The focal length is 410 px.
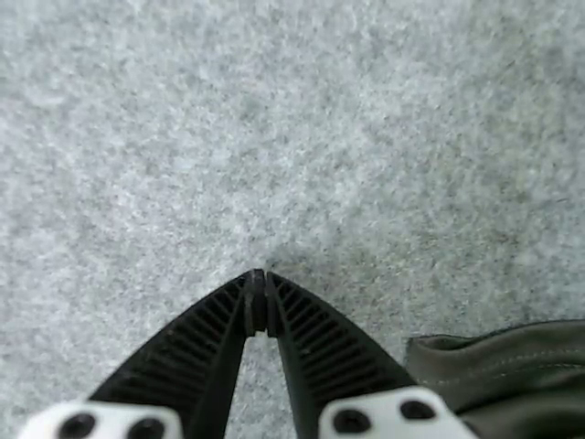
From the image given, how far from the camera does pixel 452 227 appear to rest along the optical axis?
0.419ft

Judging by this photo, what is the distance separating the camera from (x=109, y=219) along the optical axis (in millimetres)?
126

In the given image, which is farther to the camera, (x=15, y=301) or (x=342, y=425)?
(x=15, y=301)

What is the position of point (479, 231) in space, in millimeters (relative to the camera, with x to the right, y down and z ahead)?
(61, 5, 128)

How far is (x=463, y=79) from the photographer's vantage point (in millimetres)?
117

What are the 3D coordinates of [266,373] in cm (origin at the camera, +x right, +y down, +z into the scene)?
(-0.5, 5.3, 13.9)

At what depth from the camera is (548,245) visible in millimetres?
130

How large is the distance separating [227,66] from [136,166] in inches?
1.53

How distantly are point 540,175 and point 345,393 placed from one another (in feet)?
0.297

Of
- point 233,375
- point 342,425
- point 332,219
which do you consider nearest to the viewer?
point 342,425

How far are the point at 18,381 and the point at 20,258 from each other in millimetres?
45

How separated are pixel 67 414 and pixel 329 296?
0.081 metres

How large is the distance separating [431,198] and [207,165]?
67mm

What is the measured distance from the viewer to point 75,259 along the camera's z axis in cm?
12.9

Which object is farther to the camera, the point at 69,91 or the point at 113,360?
the point at 113,360

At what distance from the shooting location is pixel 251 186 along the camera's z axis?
124 mm

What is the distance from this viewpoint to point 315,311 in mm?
106

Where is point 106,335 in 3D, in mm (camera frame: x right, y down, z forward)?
(-57, 39, 136)

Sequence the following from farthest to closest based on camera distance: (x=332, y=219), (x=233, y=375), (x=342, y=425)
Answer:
(x=332, y=219) > (x=233, y=375) > (x=342, y=425)

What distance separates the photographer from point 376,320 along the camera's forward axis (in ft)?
0.445

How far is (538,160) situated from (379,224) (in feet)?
0.163

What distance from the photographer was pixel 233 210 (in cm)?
12.6

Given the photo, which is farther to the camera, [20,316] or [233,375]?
[20,316]
